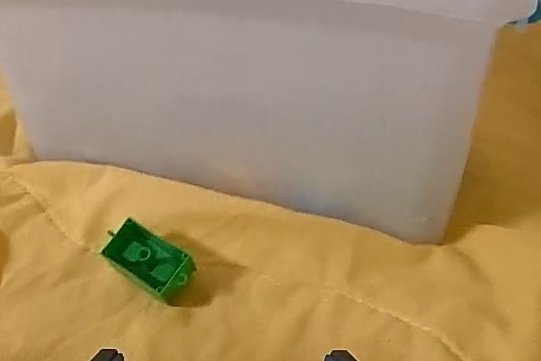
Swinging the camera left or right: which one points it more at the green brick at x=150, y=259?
left

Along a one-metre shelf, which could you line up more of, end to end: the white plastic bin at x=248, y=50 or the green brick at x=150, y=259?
the green brick

